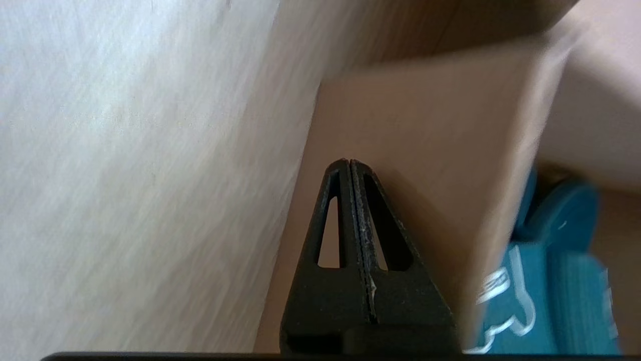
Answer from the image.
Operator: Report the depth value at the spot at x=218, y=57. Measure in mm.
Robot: 159 mm
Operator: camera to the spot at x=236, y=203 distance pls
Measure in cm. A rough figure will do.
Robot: 18 cm
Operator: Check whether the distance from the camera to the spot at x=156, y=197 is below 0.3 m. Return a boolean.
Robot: true
